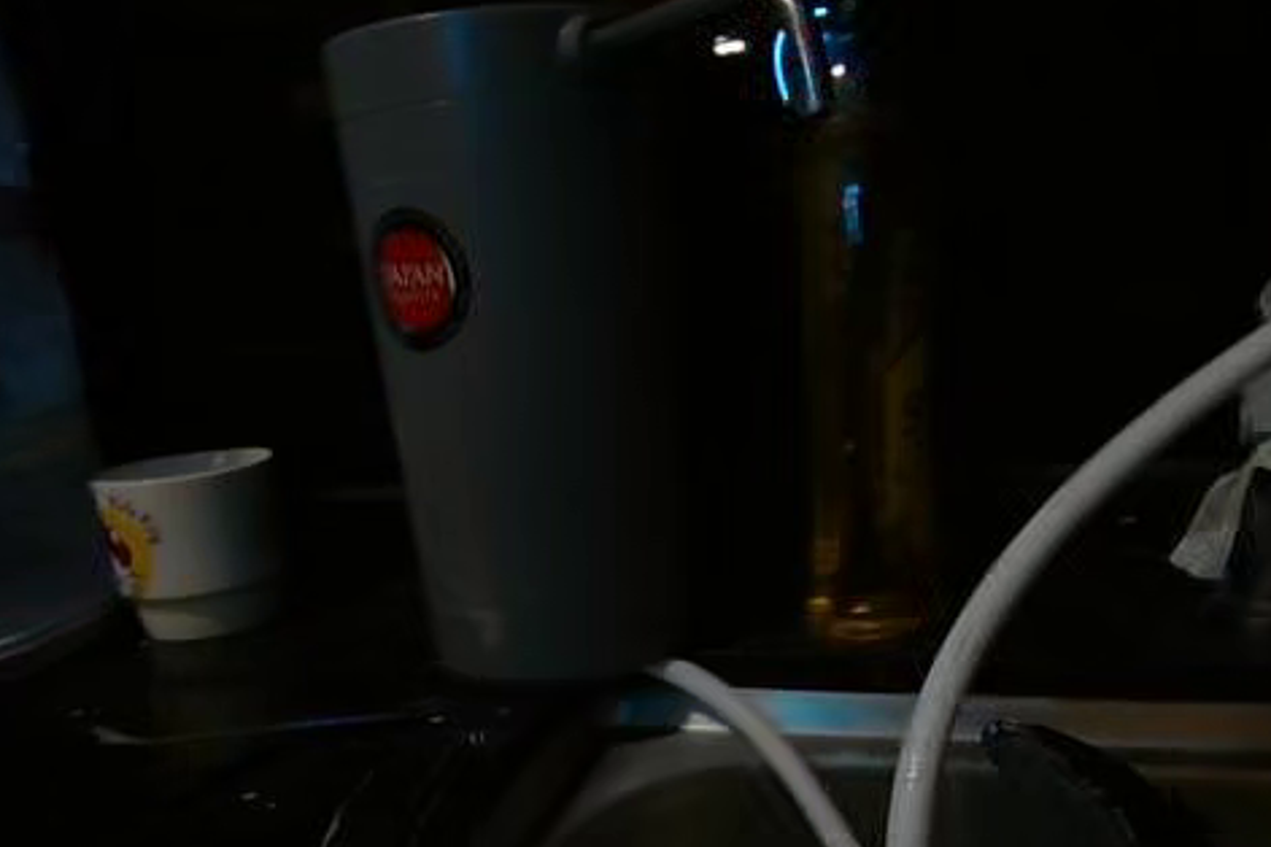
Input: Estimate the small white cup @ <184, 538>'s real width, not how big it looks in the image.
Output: 74 millimeters
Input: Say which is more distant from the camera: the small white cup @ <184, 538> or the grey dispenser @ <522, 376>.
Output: The small white cup is further.
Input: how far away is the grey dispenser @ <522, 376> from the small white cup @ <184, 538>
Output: Roughly 214 millimeters.
